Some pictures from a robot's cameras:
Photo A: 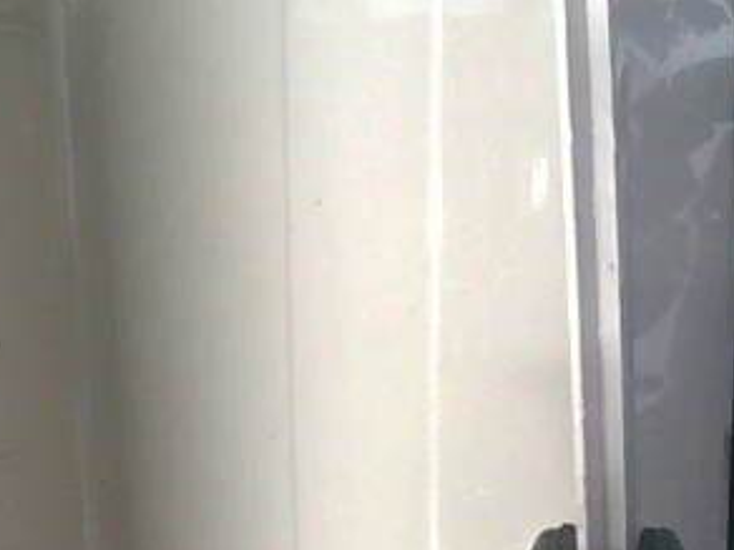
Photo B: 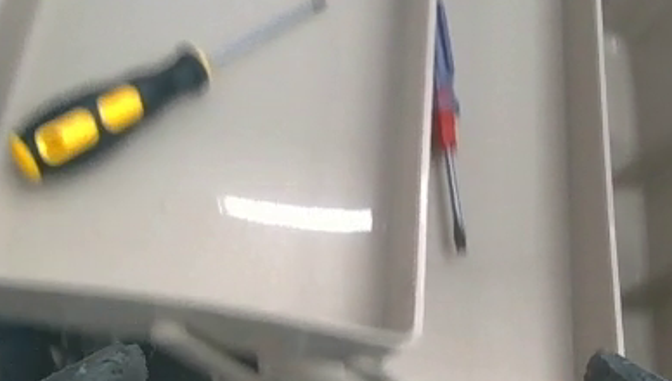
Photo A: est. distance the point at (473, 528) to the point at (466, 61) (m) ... 0.108
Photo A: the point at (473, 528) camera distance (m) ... 0.258
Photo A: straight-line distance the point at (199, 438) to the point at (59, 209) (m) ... 0.064
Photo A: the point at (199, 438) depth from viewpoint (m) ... 0.294
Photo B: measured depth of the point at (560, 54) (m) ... 0.464
